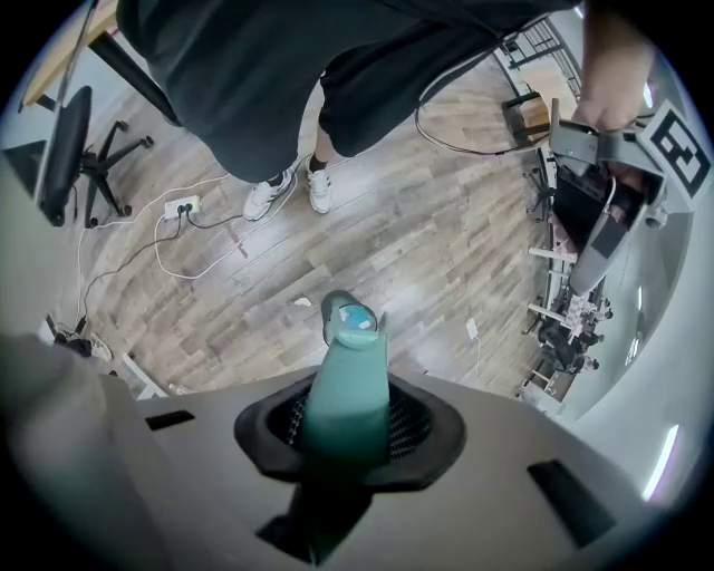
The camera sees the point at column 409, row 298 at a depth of 104.5 cm.
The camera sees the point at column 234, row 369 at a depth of 81.9 cm.
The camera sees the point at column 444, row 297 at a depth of 113.5 cm.
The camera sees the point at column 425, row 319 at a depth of 113.5 cm.
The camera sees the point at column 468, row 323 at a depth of 129.7 cm.
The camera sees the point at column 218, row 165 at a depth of 58.3 cm.
